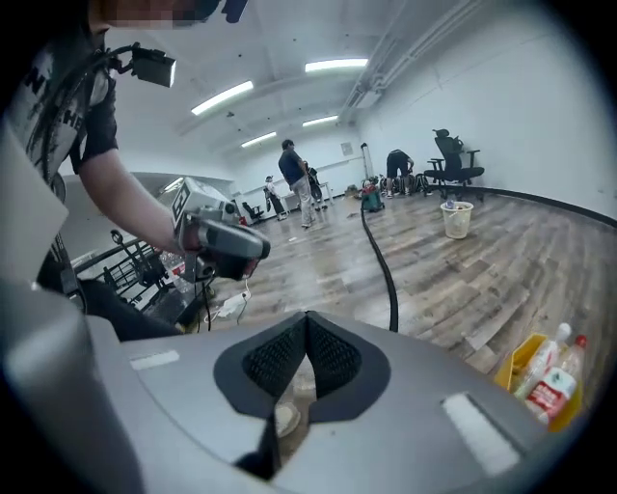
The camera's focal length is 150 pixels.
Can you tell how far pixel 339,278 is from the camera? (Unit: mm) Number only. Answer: 1013
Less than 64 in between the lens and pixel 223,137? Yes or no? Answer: no
